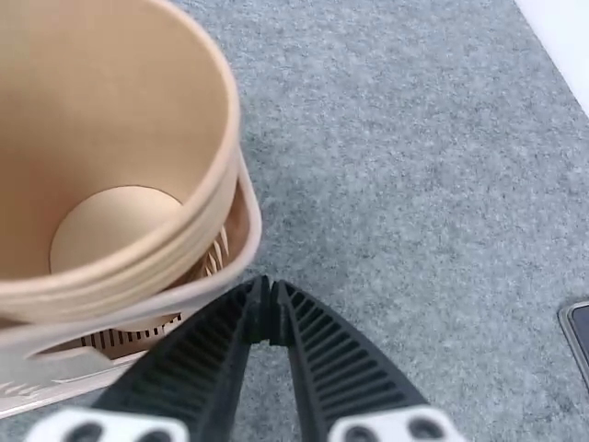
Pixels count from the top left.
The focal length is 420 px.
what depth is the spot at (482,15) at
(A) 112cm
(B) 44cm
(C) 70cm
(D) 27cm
B
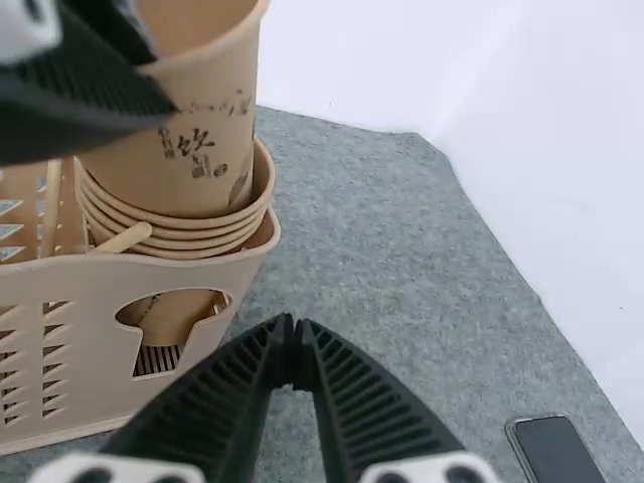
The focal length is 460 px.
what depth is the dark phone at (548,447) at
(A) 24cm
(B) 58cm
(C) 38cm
C
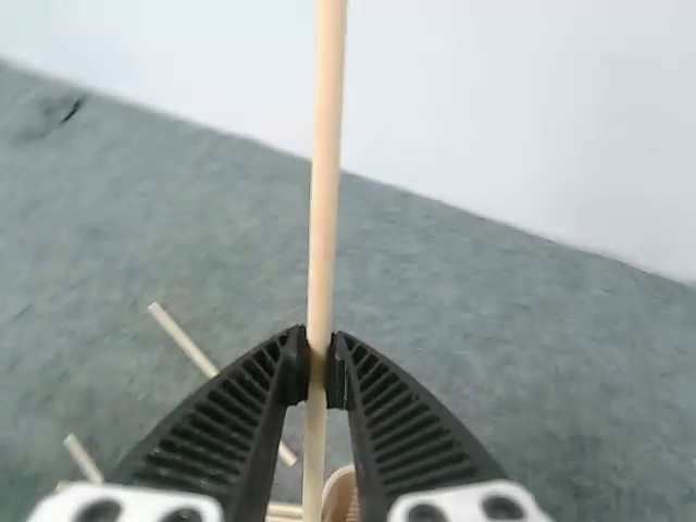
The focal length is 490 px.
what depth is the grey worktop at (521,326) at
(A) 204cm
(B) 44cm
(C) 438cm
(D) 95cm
B
